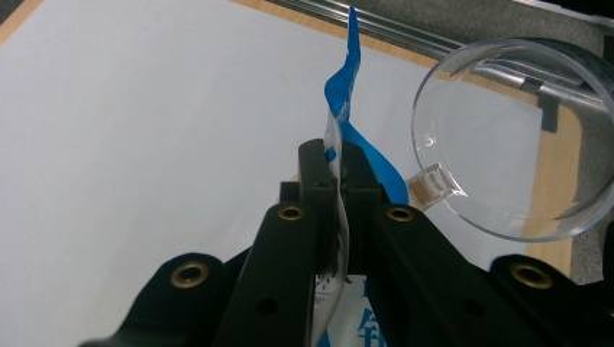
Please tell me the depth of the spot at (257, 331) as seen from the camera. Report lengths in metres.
Roughly 0.048 metres
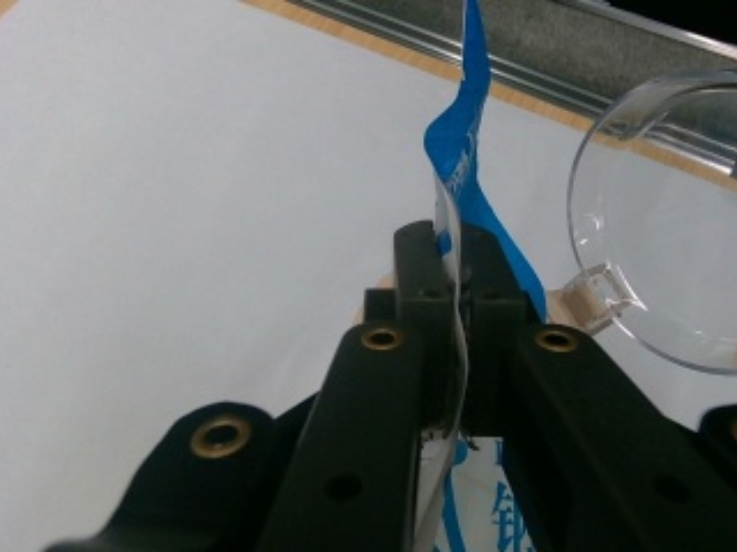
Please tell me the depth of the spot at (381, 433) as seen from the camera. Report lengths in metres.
Roughly 0.060 metres
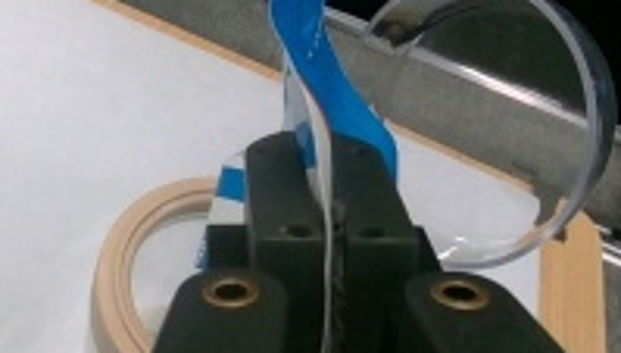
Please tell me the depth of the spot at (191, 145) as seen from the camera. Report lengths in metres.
Roughly 0.350 metres
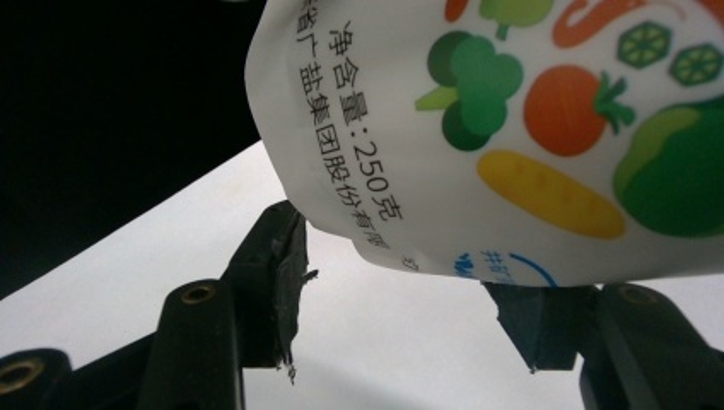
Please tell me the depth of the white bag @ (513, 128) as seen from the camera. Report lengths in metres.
Roughly 0.052 metres
